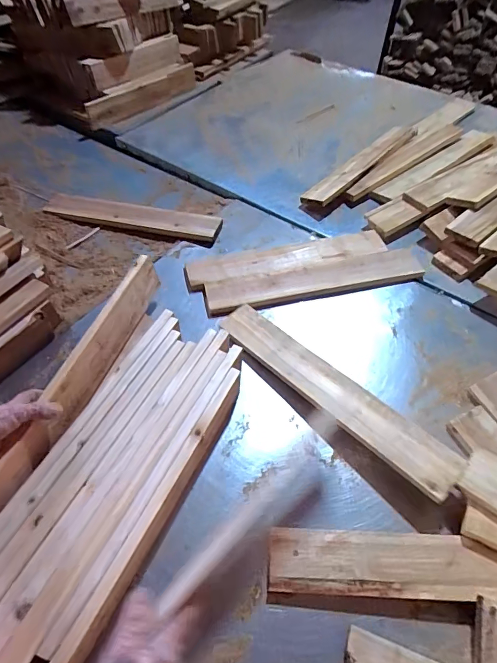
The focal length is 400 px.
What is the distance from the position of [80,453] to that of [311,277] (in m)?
0.563

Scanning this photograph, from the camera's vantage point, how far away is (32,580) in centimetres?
48.6

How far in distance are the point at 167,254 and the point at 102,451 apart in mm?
516

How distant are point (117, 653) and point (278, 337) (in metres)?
0.519

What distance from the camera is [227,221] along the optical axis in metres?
1.037

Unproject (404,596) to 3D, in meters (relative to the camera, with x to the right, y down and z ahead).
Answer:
(0.207, 0.352, 0.530)

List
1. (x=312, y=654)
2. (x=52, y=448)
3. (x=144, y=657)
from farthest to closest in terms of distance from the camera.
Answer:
1. (x=52, y=448)
2. (x=312, y=654)
3. (x=144, y=657)

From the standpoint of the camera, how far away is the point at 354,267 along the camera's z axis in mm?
898

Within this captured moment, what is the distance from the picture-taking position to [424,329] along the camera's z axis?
81.7 centimetres

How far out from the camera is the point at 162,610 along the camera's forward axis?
17.77 inches

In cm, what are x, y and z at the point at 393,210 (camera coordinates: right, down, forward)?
(35.7, -29.9, 98.8)

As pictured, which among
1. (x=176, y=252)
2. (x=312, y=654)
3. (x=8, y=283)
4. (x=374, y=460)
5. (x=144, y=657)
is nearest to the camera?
(x=144, y=657)

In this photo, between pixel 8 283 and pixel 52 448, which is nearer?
pixel 52 448

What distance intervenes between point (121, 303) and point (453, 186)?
2.890 feet

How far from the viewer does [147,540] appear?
58.5cm

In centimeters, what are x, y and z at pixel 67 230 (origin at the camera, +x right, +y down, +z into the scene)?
(-46.4, -25.8, 102.5)

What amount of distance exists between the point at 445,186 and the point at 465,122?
0.493m

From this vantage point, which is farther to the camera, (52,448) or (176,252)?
(176,252)

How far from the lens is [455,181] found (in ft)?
3.428

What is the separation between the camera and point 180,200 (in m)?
1.108

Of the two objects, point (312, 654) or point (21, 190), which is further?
point (21, 190)

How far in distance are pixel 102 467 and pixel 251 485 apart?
9.03 inches

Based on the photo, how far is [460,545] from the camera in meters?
0.560
